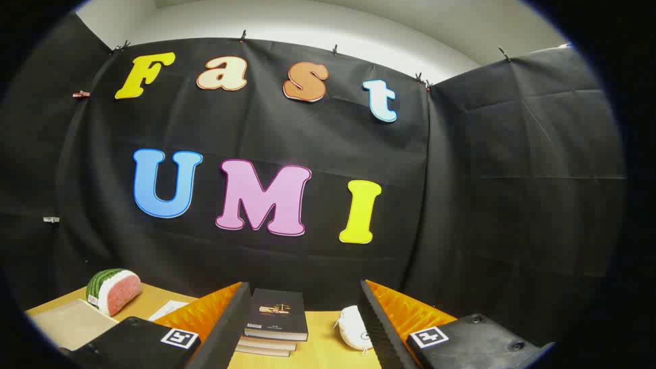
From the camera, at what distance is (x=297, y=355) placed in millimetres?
416

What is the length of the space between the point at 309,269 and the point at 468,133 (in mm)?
1046

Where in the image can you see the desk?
[330, 367]

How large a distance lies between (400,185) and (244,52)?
41.31 inches

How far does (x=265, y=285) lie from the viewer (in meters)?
0.795

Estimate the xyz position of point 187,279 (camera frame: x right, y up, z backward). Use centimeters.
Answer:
(-57.1, -44.8, -69.8)

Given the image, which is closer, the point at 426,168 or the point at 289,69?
the point at 289,69

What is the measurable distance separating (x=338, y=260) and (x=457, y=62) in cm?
197.3

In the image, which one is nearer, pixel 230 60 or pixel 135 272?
pixel 135 272

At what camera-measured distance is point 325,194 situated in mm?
903

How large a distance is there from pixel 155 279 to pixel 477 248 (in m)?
1.391

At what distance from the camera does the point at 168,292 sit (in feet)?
1.956

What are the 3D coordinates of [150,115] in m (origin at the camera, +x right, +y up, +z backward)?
(-0.764, 0.364, -0.699)

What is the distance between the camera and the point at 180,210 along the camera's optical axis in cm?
72.5

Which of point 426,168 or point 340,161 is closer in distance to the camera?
point 340,161

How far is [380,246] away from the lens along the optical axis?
96.5 cm

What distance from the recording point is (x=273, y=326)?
42.0 cm

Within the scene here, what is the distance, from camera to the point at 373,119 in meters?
1.004
